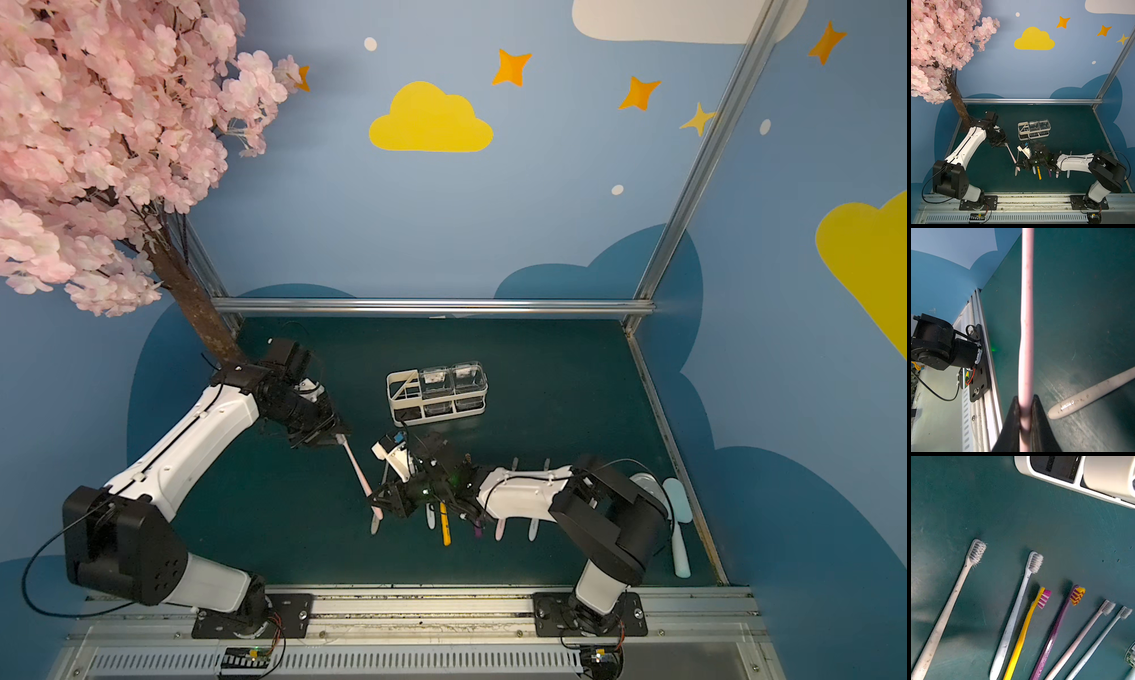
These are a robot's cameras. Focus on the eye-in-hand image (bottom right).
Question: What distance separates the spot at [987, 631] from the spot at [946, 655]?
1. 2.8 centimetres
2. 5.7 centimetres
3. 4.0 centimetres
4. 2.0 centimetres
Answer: 2. 5.7 centimetres

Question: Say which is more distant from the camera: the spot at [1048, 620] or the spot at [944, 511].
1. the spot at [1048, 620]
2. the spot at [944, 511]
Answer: 1. the spot at [1048, 620]

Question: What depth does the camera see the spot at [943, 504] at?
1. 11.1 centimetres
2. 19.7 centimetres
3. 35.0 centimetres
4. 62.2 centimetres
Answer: 2. 19.7 centimetres

